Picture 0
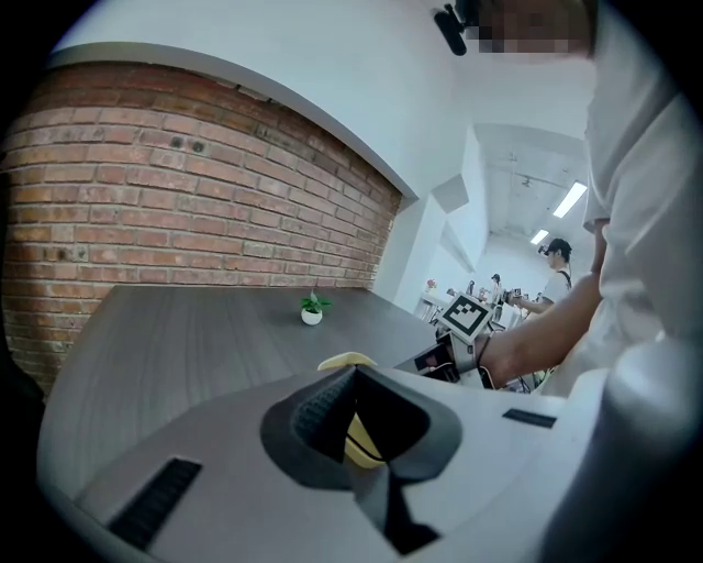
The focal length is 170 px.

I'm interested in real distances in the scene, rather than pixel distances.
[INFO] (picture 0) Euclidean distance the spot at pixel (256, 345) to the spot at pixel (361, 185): 833 mm.
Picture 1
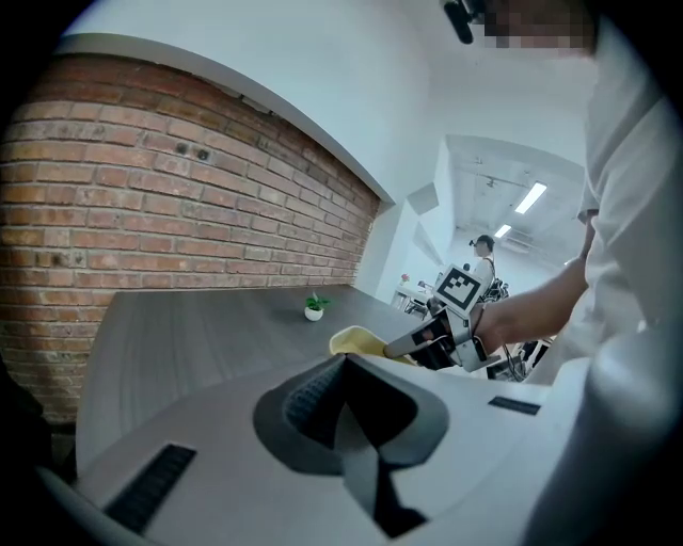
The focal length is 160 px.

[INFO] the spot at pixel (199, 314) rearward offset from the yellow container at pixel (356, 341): 72 mm.
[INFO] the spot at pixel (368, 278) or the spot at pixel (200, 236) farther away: The spot at pixel (368, 278).
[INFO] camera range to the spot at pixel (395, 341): 248 mm.
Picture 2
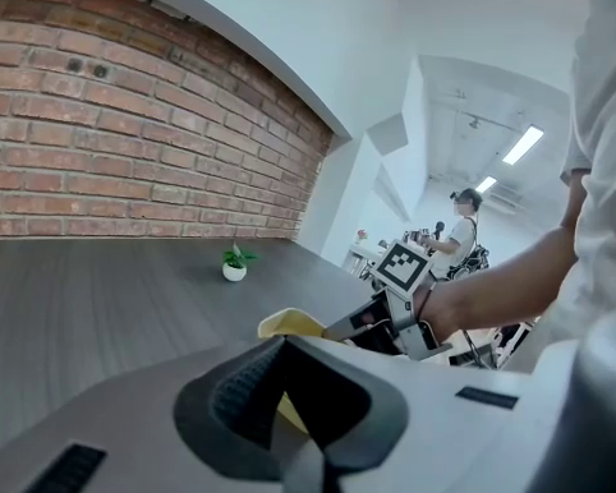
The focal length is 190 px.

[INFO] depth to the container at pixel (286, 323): 320 mm.
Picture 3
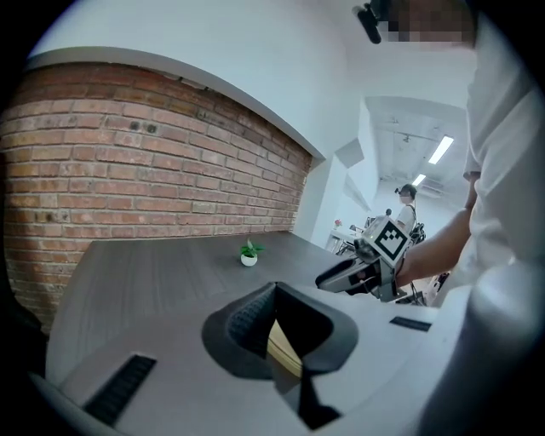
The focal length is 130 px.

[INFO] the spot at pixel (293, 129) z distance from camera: 619 mm.
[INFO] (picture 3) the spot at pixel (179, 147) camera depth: 415 mm.
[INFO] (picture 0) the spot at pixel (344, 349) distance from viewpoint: 427 mm.
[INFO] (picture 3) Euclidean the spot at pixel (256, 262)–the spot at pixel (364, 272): 409 mm.
